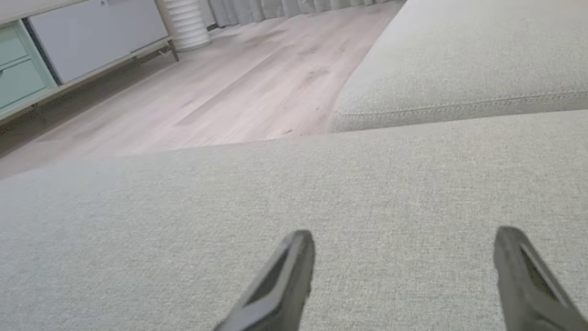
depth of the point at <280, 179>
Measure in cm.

Approximately 39cm.

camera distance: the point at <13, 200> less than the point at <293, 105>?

Yes.

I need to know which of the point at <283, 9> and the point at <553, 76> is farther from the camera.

The point at <283, 9>.

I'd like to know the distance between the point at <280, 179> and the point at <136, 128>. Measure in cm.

Approximately 181cm.

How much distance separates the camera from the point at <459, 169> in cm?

Approximately 32cm.

